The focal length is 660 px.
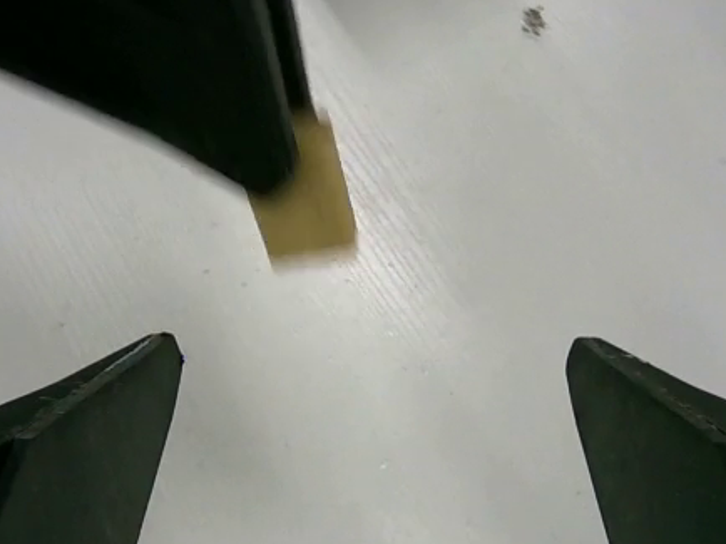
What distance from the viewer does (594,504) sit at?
32.3 cm

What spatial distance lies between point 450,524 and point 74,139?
10.67 inches

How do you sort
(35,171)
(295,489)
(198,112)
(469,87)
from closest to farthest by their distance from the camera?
1. (198,112)
2. (295,489)
3. (35,171)
4. (469,87)

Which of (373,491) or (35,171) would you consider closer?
(373,491)

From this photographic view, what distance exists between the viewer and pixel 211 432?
31.2cm

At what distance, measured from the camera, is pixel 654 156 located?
0.38m

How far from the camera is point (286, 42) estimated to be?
142 millimetres

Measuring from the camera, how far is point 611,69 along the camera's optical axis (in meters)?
0.39

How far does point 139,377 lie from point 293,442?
19.7 cm

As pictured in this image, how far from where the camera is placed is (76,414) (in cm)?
10.2

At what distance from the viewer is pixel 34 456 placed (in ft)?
0.29

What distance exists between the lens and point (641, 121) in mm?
383

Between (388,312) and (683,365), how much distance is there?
0.522 ft

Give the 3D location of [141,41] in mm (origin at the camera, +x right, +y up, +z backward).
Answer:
(-42, 44, -124)

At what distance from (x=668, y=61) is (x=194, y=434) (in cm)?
34.6

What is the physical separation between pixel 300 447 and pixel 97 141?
0.19 meters

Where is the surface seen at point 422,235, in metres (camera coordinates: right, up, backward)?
(0.032, 0.020, -0.350)

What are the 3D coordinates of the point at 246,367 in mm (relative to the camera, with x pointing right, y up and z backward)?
(-56, -46, -322)

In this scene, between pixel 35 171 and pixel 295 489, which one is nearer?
pixel 295 489

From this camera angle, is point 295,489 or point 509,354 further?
point 509,354

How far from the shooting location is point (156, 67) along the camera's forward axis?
0.418 ft

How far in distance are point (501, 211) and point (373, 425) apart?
0.13 metres

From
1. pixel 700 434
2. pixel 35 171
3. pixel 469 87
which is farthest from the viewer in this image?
pixel 469 87
